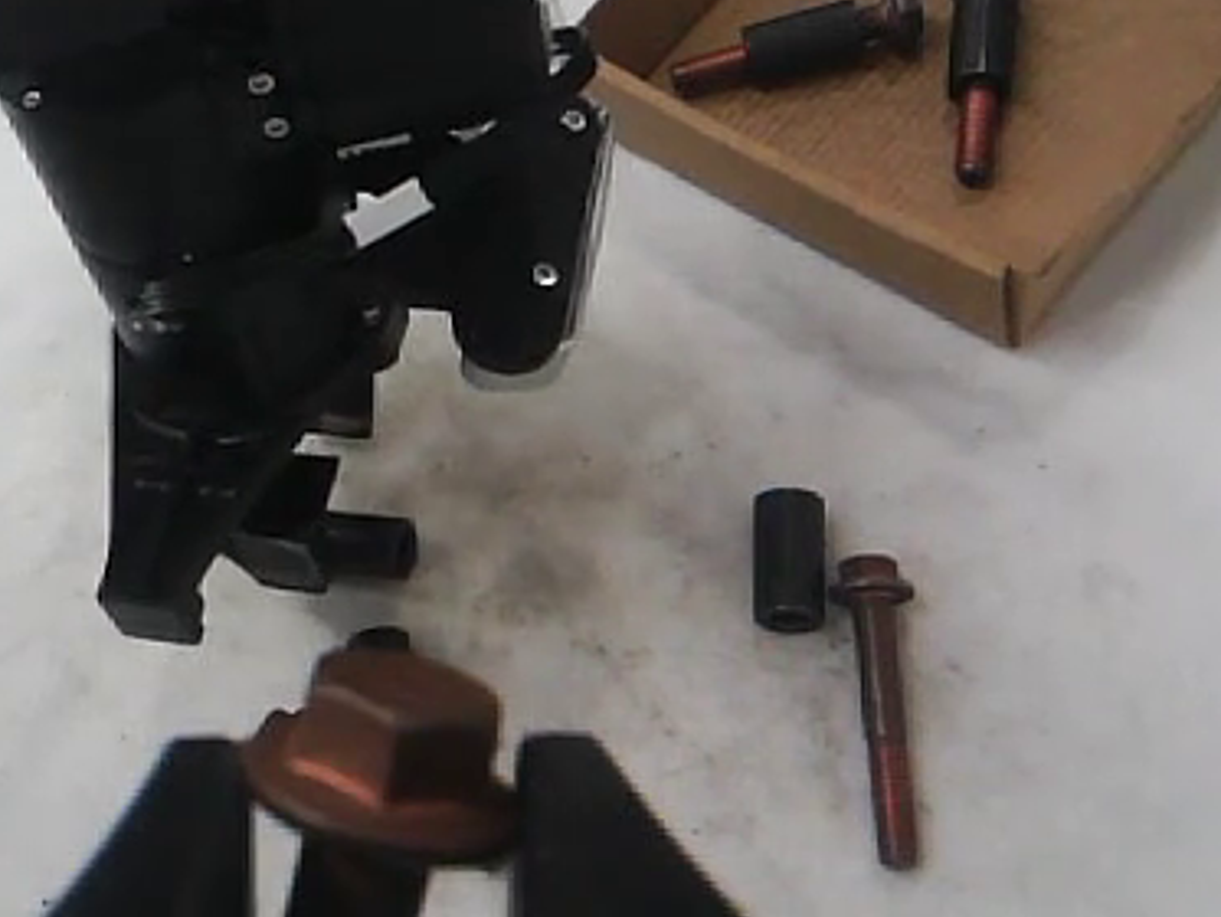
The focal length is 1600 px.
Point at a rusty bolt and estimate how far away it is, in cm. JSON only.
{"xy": [387, 758], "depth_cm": 11.0}
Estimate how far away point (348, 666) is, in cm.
11.8
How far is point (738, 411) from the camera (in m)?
0.450
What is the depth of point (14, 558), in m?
0.508
